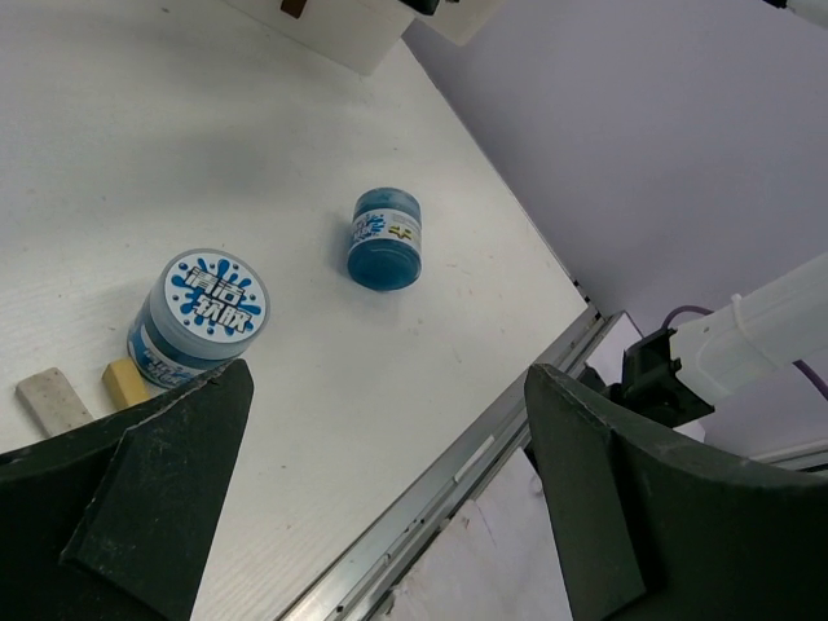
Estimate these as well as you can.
[request] If an object at the centre and the splash-print lid were listed from left to right, would the splash-print lid be listed before or after the centre object?
[A] after
[B] before
[reply] [B]
[request] If someone blew on the splash-print lid from the side facing the middle of the photo, which way would it drift in the image, right or left?
[A] left
[B] right
[reply] [A]
